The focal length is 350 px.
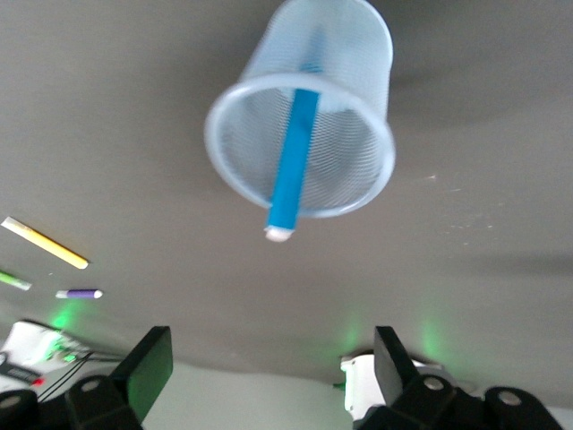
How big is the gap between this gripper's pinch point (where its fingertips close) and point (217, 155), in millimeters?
94

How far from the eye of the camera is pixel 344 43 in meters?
0.15

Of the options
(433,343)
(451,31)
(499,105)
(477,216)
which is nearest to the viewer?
(451,31)

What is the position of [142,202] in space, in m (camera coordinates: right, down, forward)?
(-0.171, -0.017, 0.404)

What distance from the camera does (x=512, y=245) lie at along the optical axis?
0.33 m

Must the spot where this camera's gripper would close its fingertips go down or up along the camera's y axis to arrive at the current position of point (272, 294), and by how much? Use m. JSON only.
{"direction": "down", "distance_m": 0.060}

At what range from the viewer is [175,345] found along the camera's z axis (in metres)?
0.90

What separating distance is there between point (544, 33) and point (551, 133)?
7.4 centimetres

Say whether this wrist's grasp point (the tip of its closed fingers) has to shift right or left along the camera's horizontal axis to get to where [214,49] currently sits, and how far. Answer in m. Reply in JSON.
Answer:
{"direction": "left", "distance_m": 0.040}

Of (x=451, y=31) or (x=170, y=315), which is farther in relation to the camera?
(x=170, y=315)

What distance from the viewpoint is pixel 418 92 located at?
0.759 feet

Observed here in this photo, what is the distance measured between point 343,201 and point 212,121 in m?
0.08

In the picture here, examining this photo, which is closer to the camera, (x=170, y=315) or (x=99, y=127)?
(x=99, y=127)

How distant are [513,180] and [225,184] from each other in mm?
254

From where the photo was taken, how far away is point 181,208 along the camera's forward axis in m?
0.40

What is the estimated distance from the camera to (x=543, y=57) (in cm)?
20.0

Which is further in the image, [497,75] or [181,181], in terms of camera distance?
[181,181]

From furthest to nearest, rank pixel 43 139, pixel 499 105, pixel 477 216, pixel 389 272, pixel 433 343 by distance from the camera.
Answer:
pixel 433 343 → pixel 389 272 → pixel 43 139 → pixel 477 216 → pixel 499 105

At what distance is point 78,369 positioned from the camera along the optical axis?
1131 millimetres

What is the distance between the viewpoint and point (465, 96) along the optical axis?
0.744ft

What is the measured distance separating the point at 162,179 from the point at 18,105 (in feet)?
0.47

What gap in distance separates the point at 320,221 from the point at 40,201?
37.0cm

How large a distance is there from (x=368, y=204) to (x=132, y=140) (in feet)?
0.76

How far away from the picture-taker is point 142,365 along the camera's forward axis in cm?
12.3

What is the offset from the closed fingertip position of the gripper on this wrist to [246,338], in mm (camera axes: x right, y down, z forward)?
(-79, 198, 569)

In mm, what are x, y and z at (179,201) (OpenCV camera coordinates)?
(-123, -17, 387)

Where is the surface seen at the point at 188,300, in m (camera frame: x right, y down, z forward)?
(-0.182, 0.153, 0.627)
